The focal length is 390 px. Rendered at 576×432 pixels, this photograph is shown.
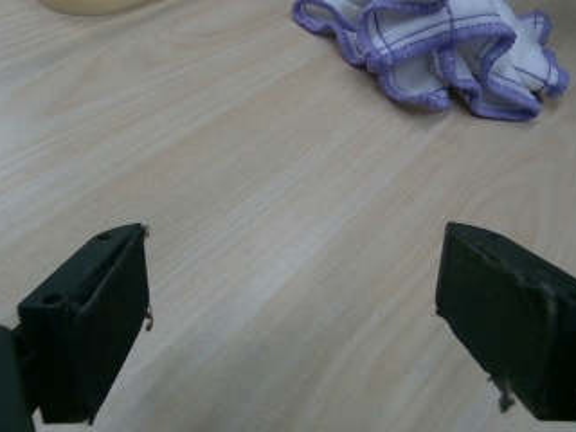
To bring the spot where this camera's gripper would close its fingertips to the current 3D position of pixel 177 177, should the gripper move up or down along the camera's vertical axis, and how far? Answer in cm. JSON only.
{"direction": "up", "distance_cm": 2.4}

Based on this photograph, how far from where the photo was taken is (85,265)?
72 mm

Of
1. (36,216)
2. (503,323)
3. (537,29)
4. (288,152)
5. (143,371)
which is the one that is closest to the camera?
(503,323)

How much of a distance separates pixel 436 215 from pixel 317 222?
0.05m

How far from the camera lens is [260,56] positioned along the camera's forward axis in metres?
0.22

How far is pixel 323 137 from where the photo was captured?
188mm

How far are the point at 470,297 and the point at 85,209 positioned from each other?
13.3 cm

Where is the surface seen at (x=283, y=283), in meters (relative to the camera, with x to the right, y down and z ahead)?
(-0.002, 0.024, 0.141)

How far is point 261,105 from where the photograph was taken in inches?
7.69

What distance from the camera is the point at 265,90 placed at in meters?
0.20

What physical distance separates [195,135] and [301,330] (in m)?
0.10

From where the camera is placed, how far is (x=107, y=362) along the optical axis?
0.07 m

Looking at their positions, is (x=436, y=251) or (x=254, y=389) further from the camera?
(x=436, y=251)

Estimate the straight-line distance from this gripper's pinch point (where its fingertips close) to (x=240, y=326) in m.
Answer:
0.04

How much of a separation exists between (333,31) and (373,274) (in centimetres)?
15.8

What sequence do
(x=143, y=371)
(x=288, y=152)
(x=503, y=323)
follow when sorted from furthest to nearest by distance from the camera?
1. (x=288, y=152)
2. (x=143, y=371)
3. (x=503, y=323)

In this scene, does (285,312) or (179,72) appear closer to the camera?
(285,312)

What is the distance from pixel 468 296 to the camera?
0.09 m

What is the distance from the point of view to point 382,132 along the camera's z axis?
0.643 feet

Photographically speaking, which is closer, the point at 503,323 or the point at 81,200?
the point at 503,323

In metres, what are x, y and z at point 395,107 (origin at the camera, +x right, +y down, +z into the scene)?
(0.056, -0.057, 0.209)

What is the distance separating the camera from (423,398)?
0.13m

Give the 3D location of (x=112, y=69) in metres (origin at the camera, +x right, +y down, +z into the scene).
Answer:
(-0.091, -0.076, 0.195)

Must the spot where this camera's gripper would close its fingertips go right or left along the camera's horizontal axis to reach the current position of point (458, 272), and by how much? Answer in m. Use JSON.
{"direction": "right", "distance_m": 0.035}

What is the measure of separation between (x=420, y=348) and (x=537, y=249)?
7.3 centimetres

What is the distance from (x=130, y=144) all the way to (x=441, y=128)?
0.15 m

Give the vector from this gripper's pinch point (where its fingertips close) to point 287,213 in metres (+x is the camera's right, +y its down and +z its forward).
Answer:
(-0.003, -0.009, 0.046)
